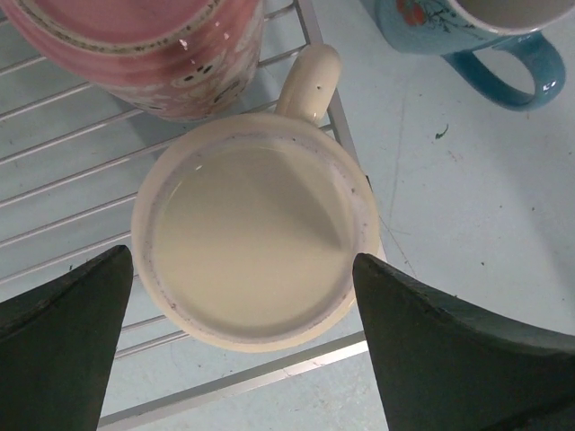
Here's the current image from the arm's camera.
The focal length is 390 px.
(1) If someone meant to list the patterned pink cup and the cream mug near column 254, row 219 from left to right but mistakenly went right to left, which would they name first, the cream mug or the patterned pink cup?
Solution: the cream mug
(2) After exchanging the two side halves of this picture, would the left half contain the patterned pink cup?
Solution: no
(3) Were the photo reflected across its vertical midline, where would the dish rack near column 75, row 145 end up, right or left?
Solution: right
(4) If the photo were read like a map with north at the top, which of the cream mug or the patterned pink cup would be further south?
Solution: the cream mug
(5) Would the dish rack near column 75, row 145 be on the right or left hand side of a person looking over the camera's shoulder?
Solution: left
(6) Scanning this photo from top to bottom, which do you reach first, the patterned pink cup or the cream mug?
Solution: the patterned pink cup
